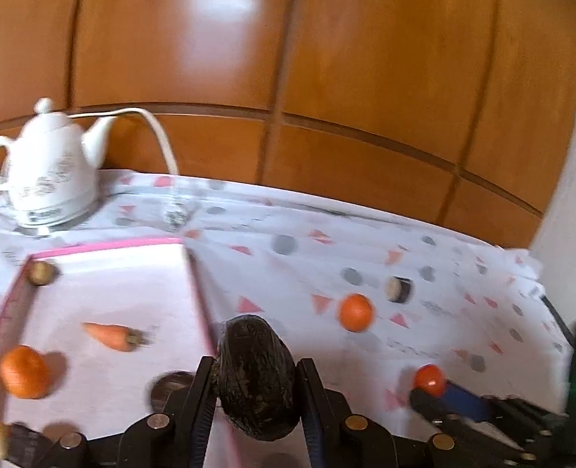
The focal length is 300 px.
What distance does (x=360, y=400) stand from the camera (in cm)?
21.7

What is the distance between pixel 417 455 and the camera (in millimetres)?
60

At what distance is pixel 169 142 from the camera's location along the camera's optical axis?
1.553 feet

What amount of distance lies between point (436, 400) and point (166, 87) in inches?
21.46

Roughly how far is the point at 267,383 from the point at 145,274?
249 millimetres

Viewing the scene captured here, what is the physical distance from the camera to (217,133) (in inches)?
18.82

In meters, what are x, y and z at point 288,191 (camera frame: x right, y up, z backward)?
(0.002, 0.074, -0.509)

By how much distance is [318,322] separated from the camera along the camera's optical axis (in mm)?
293

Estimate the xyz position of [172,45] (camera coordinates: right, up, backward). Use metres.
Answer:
(-0.175, 0.326, -0.391)

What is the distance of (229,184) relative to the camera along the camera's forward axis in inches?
18.90

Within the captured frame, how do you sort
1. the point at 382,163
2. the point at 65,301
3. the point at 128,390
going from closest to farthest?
the point at 128,390, the point at 65,301, the point at 382,163

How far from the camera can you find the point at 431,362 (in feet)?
0.905

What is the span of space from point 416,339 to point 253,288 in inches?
7.84

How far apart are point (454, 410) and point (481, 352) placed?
21.3 centimetres

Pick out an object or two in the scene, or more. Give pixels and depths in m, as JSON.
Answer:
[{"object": "pink tray", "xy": [171, 305], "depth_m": 0.257}, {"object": "carrot", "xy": [112, 335], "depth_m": 0.191}, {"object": "small dark roll", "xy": [398, 288], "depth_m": 0.350}, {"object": "patterned tablecloth", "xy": [474, 327], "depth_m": 0.352}, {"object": "white kettle", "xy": [50, 169], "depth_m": 0.297}, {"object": "dark avocado", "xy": [257, 378], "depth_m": 0.086}]

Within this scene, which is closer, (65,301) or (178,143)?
(65,301)

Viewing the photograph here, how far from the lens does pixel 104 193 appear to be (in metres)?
0.443
